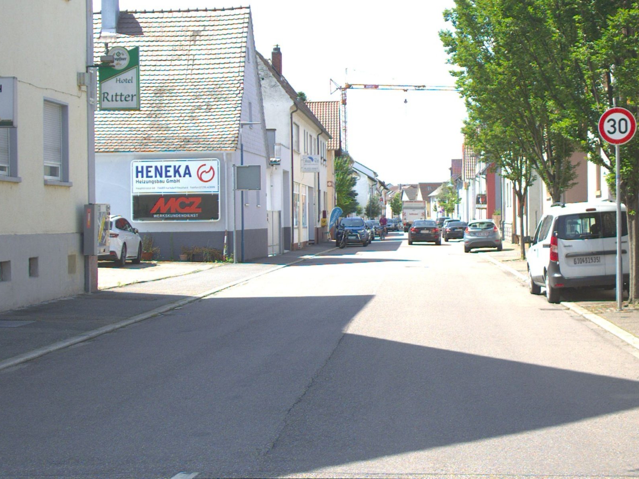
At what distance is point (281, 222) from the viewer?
5642 cm

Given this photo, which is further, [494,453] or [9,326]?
[9,326]

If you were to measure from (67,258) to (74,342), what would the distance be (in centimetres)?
833

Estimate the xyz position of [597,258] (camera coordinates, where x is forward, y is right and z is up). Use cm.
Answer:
(2474, 500, -33)

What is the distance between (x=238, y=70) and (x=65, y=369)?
35.4m

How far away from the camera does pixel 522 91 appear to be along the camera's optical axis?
114 feet

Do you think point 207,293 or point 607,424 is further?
point 207,293

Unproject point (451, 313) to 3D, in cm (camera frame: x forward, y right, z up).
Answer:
(2184, 210, -117)

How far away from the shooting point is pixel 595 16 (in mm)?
22315

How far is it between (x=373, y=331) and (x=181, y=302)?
7628mm

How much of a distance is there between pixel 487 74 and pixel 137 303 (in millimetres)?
12785

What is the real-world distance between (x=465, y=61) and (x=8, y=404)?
25.6 m

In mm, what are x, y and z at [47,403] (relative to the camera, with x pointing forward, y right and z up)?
(11794, -2352, -1407)

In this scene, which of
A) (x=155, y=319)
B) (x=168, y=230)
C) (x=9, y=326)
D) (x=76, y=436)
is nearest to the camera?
(x=76, y=436)

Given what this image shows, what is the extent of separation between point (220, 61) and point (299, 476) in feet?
138

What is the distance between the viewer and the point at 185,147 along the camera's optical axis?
155ft

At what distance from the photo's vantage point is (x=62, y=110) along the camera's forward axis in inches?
1028

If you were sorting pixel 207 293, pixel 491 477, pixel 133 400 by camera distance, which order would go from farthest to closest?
pixel 207 293 → pixel 133 400 → pixel 491 477

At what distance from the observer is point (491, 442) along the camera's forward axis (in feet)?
31.4

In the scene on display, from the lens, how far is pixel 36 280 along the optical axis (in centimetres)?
2366

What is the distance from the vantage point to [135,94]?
92.7ft

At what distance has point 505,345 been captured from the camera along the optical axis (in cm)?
1672

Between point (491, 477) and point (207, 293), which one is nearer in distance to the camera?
point (491, 477)
